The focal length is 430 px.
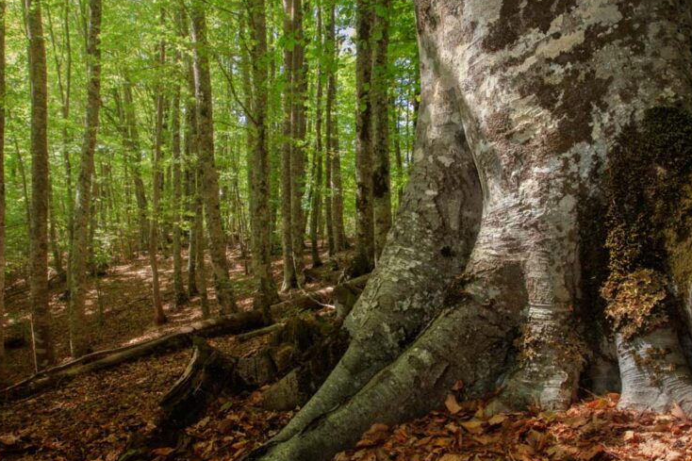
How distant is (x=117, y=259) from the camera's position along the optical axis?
945 inches

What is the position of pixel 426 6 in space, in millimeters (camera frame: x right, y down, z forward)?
(541, -1518, 2884)

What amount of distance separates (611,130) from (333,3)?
7.40 m

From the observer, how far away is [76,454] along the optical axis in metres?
4.16

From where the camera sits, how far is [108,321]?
1341cm

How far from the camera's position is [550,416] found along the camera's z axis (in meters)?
2.20

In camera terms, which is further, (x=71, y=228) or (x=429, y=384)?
(x=71, y=228)

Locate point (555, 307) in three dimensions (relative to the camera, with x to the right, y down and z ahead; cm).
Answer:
(112, 41, 235)

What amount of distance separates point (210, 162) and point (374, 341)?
22.7 feet

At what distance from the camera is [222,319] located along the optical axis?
7.36 meters

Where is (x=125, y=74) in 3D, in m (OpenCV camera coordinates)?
(-5.99, -4.24, 11.51)

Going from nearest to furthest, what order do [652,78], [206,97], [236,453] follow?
[652,78] → [236,453] → [206,97]

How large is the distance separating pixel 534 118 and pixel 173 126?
1346 cm

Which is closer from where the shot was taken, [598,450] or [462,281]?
[598,450]

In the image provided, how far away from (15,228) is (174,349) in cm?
1220

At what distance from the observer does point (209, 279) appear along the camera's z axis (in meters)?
19.3

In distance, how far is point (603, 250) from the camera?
7.48 feet

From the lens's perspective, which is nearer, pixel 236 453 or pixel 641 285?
pixel 641 285

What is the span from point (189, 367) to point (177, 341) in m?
3.09

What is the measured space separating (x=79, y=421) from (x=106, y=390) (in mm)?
863

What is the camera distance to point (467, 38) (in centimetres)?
260

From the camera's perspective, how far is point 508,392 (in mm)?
2409

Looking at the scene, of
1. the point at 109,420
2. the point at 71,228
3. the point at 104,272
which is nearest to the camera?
the point at 109,420
